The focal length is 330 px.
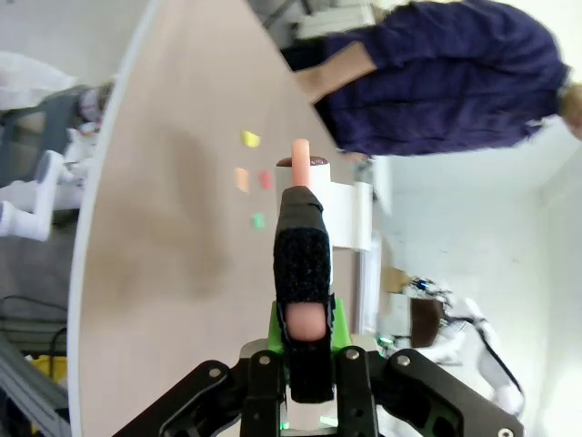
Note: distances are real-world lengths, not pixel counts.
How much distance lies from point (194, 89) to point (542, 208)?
402.1cm

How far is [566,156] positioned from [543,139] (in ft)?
1.294

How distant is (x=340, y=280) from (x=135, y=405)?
58.2 centimetres

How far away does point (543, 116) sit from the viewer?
0.595 m

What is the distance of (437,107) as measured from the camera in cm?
65.4

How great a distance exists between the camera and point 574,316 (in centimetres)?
218.1

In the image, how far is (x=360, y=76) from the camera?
0.676 m

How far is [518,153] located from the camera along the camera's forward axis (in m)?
2.555

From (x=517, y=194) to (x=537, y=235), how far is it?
21.18 inches

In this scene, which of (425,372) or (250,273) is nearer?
(425,372)

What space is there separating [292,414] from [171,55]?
1.641 ft

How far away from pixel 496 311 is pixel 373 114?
3407 millimetres

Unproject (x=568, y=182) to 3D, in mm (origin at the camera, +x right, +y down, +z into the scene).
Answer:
(2582, -506, 2341)

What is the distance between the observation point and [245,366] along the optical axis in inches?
4.25

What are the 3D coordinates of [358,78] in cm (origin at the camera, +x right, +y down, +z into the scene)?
(13.9, -35.6, 67.9)

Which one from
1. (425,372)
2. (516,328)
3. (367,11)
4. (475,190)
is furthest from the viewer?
(475,190)

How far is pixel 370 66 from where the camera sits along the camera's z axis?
2.056ft

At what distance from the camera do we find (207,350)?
27.4cm

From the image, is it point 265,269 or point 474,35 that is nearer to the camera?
point 265,269

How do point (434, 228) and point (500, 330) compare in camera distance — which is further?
point (434, 228)

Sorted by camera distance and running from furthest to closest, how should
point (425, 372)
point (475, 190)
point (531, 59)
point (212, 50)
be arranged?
point (475, 190), point (531, 59), point (212, 50), point (425, 372)

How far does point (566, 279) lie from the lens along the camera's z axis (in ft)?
7.978

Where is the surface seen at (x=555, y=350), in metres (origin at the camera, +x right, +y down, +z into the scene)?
(2.623, 1.170, 2.464)
